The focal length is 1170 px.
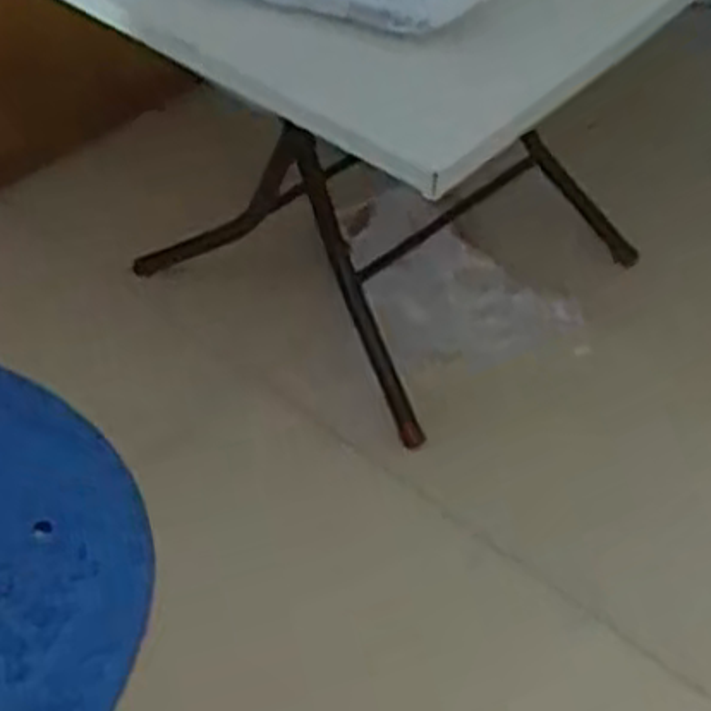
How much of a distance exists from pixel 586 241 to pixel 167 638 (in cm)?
73.7

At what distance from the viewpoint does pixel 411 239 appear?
1.280 metres

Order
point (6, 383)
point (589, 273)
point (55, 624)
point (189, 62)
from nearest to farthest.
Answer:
point (189, 62)
point (55, 624)
point (6, 383)
point (589, 273)

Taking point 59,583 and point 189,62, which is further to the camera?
point 59,583

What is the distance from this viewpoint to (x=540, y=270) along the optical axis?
1.421m

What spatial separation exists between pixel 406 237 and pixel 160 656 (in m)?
0.663

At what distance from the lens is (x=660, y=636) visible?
1481mm

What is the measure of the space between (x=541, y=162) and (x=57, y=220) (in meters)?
0.595

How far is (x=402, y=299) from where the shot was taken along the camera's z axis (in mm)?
1311

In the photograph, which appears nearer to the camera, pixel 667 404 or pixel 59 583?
pixel 59 583

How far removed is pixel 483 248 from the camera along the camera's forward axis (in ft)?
4.551

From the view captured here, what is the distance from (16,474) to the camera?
1206mm

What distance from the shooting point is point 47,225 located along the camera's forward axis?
4.728ft

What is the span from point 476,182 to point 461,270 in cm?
10.3

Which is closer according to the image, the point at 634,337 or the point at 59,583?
the point at 59,583

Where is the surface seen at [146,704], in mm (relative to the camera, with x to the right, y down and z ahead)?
(-271, 451, 1565)

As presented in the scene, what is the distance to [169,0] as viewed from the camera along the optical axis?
844 millimetres

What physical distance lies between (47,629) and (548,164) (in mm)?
731

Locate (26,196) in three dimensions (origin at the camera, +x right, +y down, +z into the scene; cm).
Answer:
(-40.9, -19.8, 144.8)

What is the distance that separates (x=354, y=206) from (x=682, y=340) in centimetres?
46.5

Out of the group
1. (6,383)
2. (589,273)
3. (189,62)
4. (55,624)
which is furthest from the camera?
(589,273)

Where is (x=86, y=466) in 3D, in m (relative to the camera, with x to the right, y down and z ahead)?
(-0.273, 0.111, 1.204)

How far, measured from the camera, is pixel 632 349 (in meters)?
1.502
